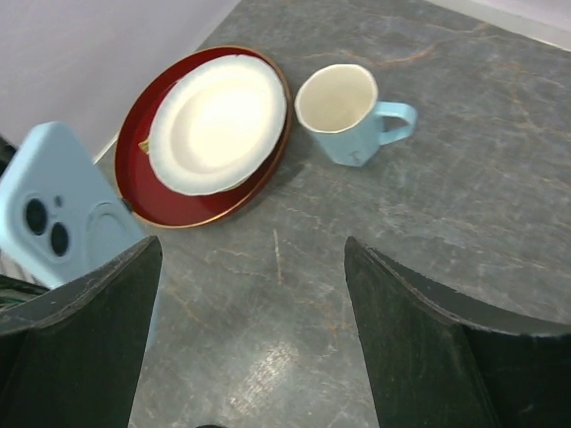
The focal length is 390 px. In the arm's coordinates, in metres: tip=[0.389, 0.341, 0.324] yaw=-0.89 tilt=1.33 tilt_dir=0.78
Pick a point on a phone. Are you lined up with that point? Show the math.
Phone: pixel (54, 215)
Going straight down, the gripper lands at: (366, 326)
Offset right in the image ~ -0.098 m
Offset up in the image ~ 0.024 m
Image right, in the arm's axes = (cos(yaw), sin(yaw)) = (cos(-0.89), sin(-0.89)) = (0.629, -0.777)
Image up, in the arm's axes = (-sin(yaw), cos(yaw)) = (0.777, 0.629)
Move = offset right * image right + offset up * image up = -0.098 * (0.629, -0.777) + 0.024 * (0.777, 0.629) = (-0.043, 0.091) m
Target = tip + move = (0.389, 0.341) + (-0.043, 0.091) = (0.346, 0.432) m
Distance to move = sqrt((-0.043)**2 + 0.091**2) = 0.101 m
Lined up (within 0.02 m)? 0.101 >= 0.02, so no
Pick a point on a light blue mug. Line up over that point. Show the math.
Light blue mug: pixel (339, 107)
Going straight down, the gripper lands at: (366, 326)
Offset right in the image ~ 0.013 m (measured parallel to the ground, though from here the point appears left of the landing spot)
Offset up in the image ~ 0.211 m
Image right, in the arm's axes = (cos(yaw), sin(yaw)) = (cos(-0.89), sin(-0.89)) = (0.629, -0.777)
Image up, in the arm's axes = (-sin(yaw), cos(yaw)) = (0.777, 0.629)
Move = offset right * image right + offset up * image up = 0.013 * (0.629, -0.777) + 0.211 * (0.777, 0.629) = (0.172, 0.123) m
Target = tip + move = (0.389, 0.341) + (0.172, 0.123) = (0.561, 0.464) m
Distance to move = sqrt(0.172**2 + 0.123**2) = 0.211 m
Lined up before the move (within 0.02 m)? 0.211 >= 0.02, so no
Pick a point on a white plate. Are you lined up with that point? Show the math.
White plate: pixel (216, 126)
Going straight down, the gripper lands at: (366, 326)
Offset right in the image ~ -0.166 m
Offset up in the image ~ 0.271 m
Image right, in the arm's axes = (cos(yaw), sin(yaw)) = (cos(-0.89), sin(-0.89)) = (0.629, -0.777)
Image up, in the arm's axes = (-sin(yaw), cos(yaw)) = (0.777, 0.629)
Move = offset right * image right + offset up * image up = -0.166 * (0.629, -0.777) + 0.271 * (0.777, 0.629) = (0.106, 0.299) m
Target = tip + move = (0.389, 0.341) + (0.106, 0.299) = (0.495, 0.640) m
Distance to move = sqrt(0.106**2 + 0.299**2) = 0.317 m
Lined up (within 0.02 m)? 0.317 >= 0.02, so no
